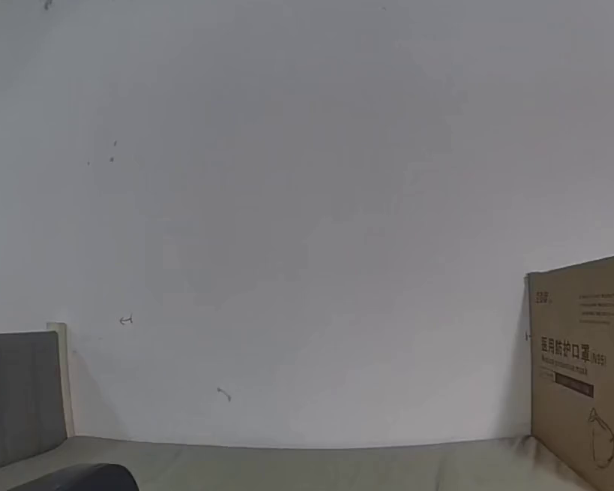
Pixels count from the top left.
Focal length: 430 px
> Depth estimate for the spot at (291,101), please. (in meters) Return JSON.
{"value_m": 1.4}
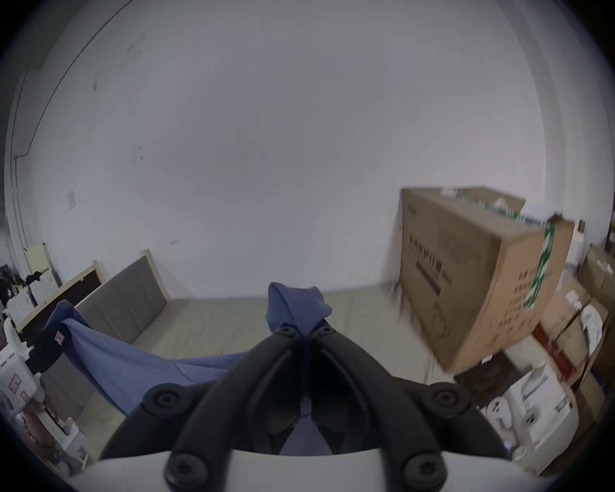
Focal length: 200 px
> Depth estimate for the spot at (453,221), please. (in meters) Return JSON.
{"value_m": 0.5}
